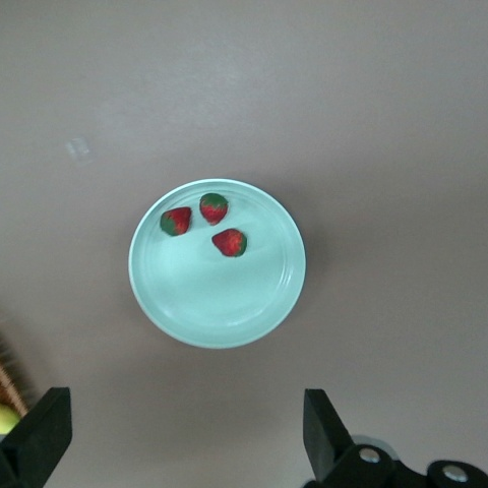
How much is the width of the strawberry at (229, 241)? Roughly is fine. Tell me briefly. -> About 3 cm, judging by the image.
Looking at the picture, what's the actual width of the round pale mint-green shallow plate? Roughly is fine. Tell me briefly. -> Something like 20 cm.
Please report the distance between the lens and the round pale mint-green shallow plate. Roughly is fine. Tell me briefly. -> 47 cm.
